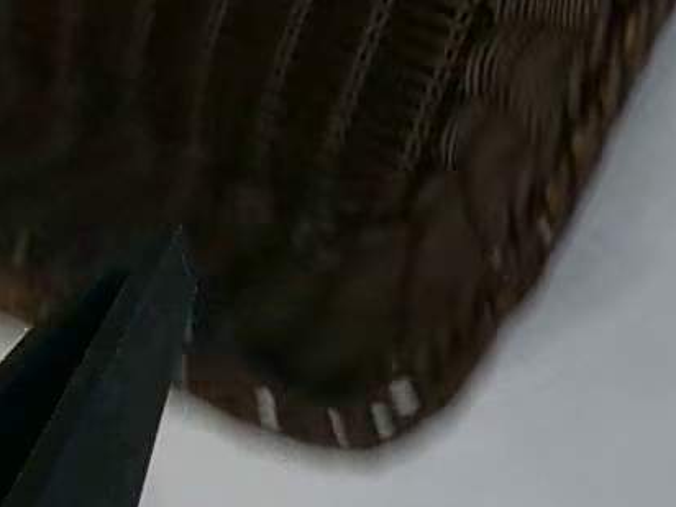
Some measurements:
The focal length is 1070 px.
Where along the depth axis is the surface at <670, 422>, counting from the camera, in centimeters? 36.3 cm
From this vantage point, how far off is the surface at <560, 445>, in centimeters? 36.5 cm
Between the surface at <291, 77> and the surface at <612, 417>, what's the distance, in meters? 0.159 m
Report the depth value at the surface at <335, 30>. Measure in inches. 13.3 in
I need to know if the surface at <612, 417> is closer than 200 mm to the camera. no
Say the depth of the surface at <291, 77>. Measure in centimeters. 34.0 cm
